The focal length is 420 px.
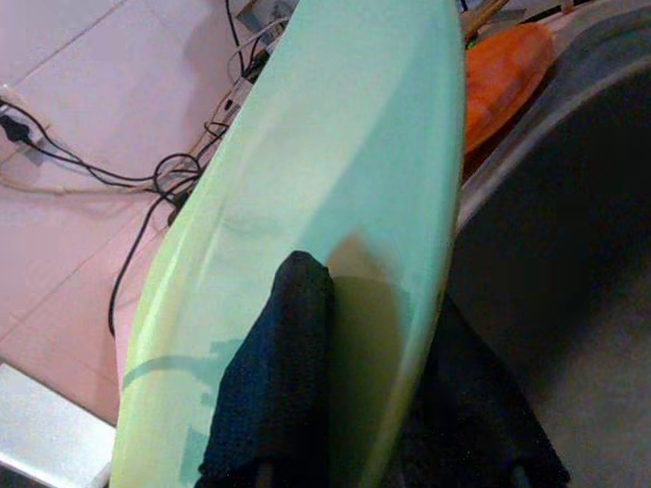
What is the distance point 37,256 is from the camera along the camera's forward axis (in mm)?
660

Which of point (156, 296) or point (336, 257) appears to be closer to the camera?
point (336, 257)

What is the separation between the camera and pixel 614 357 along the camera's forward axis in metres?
0.30

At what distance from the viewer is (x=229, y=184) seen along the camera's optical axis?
215mm

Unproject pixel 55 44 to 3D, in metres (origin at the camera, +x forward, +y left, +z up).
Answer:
(0.604, 0.397, 0.294)

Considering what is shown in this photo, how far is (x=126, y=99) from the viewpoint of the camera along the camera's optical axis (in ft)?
2.19

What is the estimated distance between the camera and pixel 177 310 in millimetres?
209

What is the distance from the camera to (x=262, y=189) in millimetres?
180

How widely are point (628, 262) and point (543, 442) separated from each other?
1.061ft

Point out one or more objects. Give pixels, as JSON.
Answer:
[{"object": "sink", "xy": [574, 284]}]

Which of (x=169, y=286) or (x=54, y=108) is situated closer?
(x=169, y=286)

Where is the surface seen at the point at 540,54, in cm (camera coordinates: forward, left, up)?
(32.1, -16.7, 14.7)

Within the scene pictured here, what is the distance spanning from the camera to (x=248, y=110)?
8.59 inches

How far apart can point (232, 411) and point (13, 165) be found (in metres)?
0.73

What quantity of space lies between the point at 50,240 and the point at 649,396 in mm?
768

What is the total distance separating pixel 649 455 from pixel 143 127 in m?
0.74

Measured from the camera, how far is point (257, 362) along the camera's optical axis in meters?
0.07

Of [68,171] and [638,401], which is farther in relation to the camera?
[68,171]
